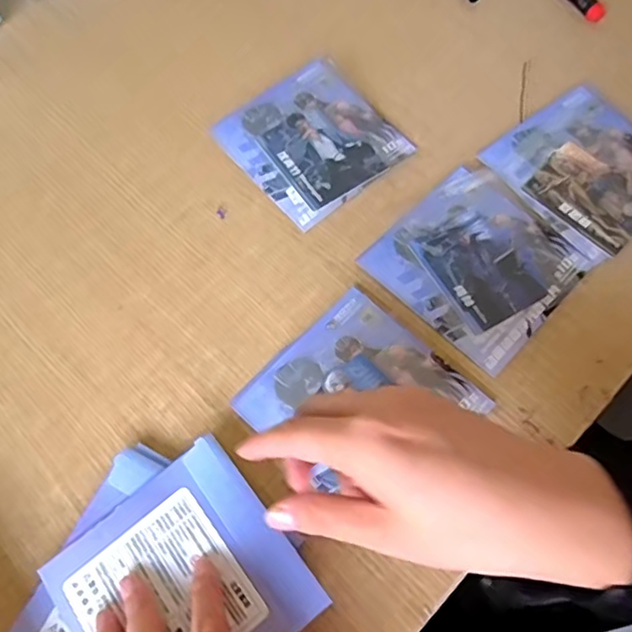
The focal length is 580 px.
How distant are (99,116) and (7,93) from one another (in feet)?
0.310

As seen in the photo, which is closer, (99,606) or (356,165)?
(99,606)

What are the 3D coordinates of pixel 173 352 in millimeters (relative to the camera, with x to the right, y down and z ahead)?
(-107, 27, 436)

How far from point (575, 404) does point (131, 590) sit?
317 millimetres

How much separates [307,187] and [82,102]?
233 millimetres

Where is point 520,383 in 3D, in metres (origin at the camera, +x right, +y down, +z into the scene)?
(0.148, 0.049, 0.422)

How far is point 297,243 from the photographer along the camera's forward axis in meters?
0.476

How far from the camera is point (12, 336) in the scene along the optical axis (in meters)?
0.443

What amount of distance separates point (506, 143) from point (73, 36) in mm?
431

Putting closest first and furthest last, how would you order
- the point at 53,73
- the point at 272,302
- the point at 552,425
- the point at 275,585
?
the point at 275,585, the point at 552,425, the point at 272,302, the point at 53,73

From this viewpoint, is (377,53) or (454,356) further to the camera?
(377,53)

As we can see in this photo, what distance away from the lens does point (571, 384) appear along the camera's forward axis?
422mm

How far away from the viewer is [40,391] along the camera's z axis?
16.77 inches

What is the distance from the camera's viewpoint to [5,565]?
373 millimetres

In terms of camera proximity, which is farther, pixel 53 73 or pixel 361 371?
pixel 53 73

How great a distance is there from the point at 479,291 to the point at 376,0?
34.7 centimetres

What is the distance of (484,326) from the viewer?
0.435m

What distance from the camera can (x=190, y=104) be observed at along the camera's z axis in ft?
1.749

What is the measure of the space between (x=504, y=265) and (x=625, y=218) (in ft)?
0.367

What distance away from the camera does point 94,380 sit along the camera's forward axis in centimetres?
43.0

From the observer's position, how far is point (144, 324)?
446 millimetres

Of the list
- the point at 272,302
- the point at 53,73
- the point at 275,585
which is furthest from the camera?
the point at 53,73

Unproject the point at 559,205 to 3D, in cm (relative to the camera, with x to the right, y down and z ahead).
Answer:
(19.8, -9.0, 47.7)
